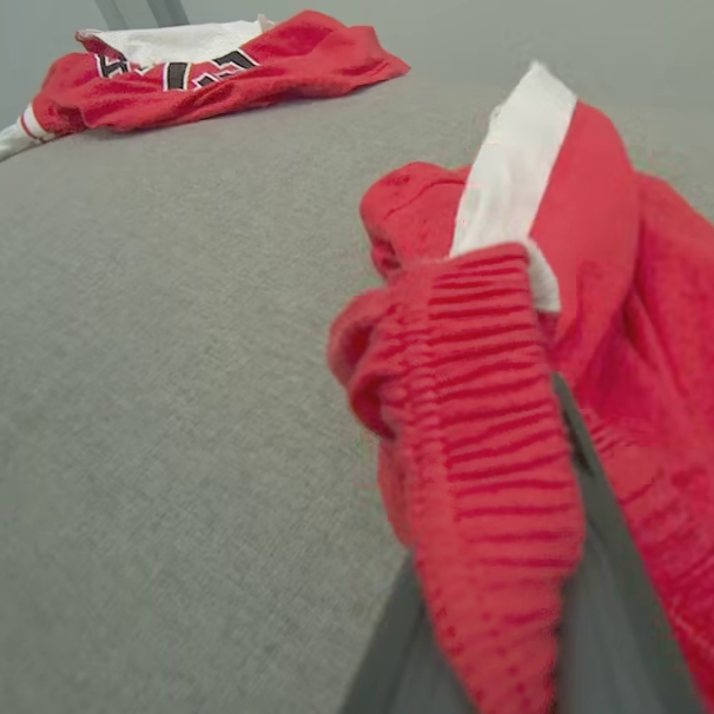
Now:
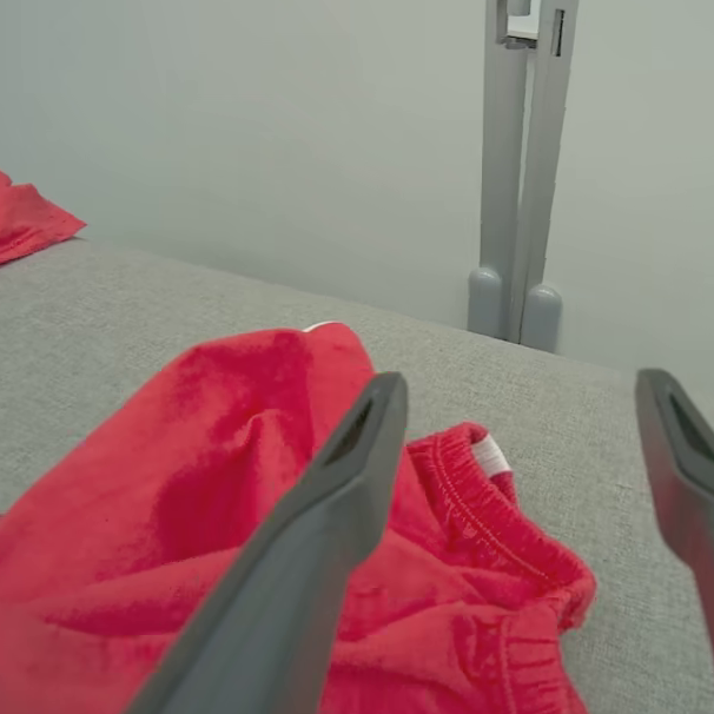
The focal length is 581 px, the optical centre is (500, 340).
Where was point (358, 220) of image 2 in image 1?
[628, 73]
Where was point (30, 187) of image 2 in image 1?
[370, 29]
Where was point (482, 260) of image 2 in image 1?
out of view
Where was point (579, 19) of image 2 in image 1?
out of view
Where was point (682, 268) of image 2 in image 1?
out of view
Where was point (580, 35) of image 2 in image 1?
out of view
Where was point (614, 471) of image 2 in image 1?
out of view
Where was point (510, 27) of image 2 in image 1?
out of view
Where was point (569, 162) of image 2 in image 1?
out of view
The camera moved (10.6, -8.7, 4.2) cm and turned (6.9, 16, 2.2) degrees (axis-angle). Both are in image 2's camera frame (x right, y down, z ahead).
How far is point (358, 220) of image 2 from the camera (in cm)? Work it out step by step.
In image 1: (628, 73)
Lens distortion: small
Corrected for the turn = (628, 73) rotated by (-6.9, -16, -2.2) degrees = (453, 157)
Disparity in x = 453 - 358 = 95 px
Pixels from centre = 453 - 500 = -47 px
Depth = (focal length * move right - pixels from centre * move ahead) / disparity = (581 * 10.6 - (-47) * 4.2) / 95 = (6158.6 - (-197.4)) / 95 = 6356 / 95 = 66.9 cm
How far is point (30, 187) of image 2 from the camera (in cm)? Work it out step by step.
In image 1: (370, 29)
Lens distortion: too large to triangulate
Depth ≈ 44.4 cm
